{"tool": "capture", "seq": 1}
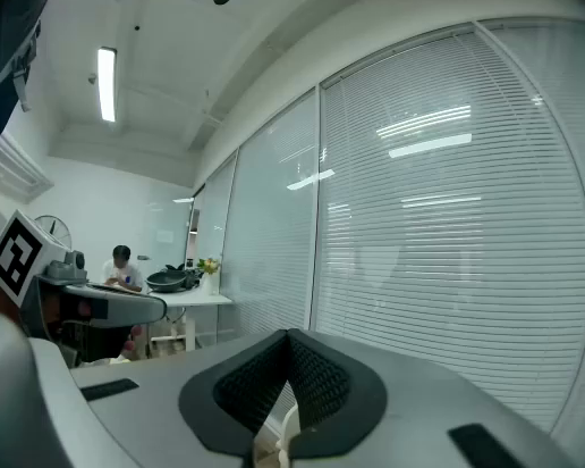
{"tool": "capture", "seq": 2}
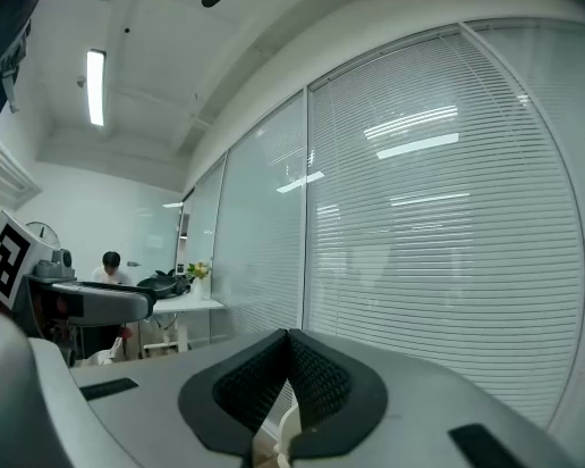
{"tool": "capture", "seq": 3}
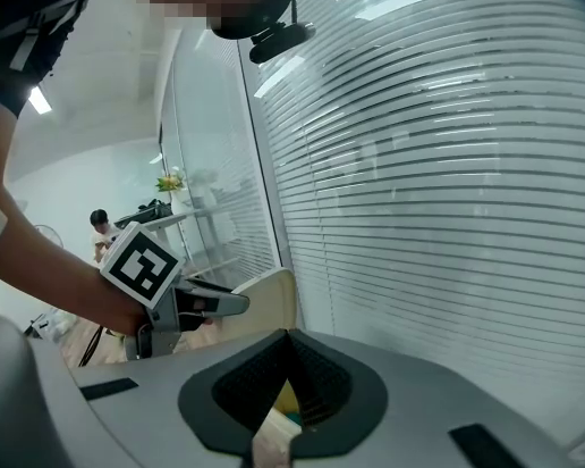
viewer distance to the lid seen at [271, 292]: 302 millimetres
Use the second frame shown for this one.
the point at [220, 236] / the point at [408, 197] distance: 1234 millimetres
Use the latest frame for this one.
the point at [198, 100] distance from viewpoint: 634 millimetres
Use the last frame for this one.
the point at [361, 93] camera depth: 241 millimetres
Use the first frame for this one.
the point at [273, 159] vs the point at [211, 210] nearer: The point at [273, 159]
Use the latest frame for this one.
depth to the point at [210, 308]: 190 millimetres
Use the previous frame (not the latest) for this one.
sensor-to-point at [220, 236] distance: 1279 millimetres
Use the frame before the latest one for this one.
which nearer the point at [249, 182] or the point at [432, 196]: The point at [432, 196]
